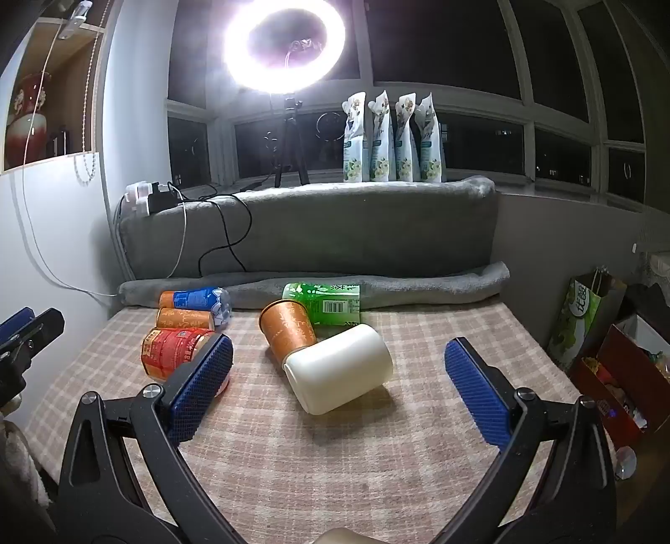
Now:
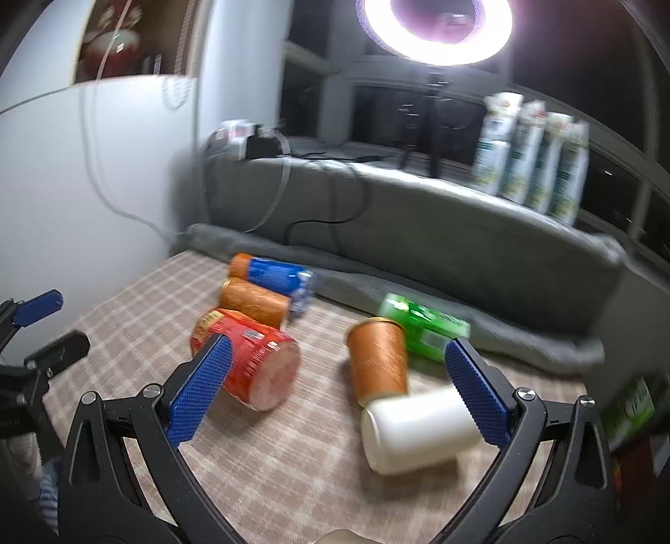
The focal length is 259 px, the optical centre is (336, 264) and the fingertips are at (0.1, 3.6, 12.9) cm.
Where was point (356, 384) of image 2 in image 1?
[276, 355]
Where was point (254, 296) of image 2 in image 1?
[182, 316]
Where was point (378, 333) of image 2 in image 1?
[280, 310]
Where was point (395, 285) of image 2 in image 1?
[293, 279]
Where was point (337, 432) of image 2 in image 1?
[276, 399]
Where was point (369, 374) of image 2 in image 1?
[281, 341]
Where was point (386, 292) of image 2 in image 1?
[285, 285]
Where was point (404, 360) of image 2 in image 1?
[307, 324]
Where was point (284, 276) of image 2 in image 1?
[202, 297]
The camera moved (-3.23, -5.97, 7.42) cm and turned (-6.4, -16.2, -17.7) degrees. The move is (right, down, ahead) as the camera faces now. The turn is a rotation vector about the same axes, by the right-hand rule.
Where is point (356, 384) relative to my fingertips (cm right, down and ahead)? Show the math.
Same point in image 1: (276, 355)
Lens distortion: too large to triangulate
Estimated depth ~ 24.1 cm
Right of the camera ~ 2.0 cm
Down from the camera ~ 12.2 cm
From the fingertips = (right, down, depth) - fingertips = (2.0, 12.2, 24.1) - (0.1, 3.6, 12.9) = (1.9, 8.6, 11.2) cm
Would closing now pinch that exact spot? no
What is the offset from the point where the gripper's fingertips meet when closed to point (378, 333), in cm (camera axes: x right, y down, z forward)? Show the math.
Same point in image 1: (280, 310)
Lens distortion: small
Without the rotation = (280, 310) rotated by (6.4, 16.2, 17.7) degrees = (347, 273)
Shift in y = 273 - 333 = -60 px
Pixels from centre = 273 - 264 = 9 px
Depth = (focal length * move down - pixels from centre * move ahead) / shift = (259 * (-5.97) - 9 * 7.42) / (-60) = (-1546.23 - 66.78) / (-60) = -1613.01 / (-60) = 26.9 cm
Right of the camera ~ 4.6 cm
Down from the camera ~ 7.5 cm
From the fingertips = (right, down, depth) - fingertips = (4.6, 7.5, 26.9) - (0.1, 3.6, 12.9) = (4.5, 3.9, 14.0) cm
Would closing now pinch that exact spot? no
